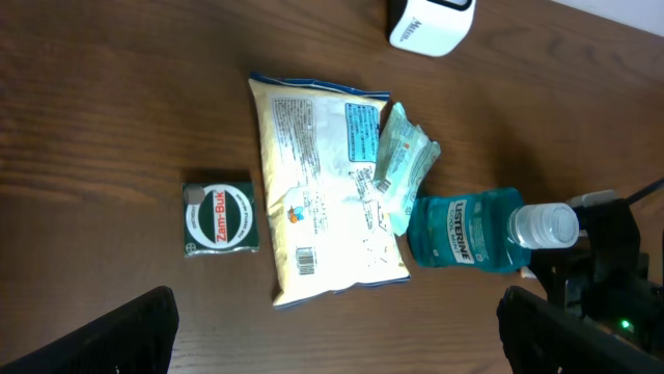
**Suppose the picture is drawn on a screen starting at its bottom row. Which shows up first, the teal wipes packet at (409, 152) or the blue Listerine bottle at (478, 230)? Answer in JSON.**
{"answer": "the blue Listerine bottle"}

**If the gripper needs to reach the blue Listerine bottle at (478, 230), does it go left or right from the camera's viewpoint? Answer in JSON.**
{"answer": "right"}

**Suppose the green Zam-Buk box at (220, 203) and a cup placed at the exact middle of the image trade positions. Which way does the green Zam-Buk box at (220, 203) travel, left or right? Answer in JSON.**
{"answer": "right"}

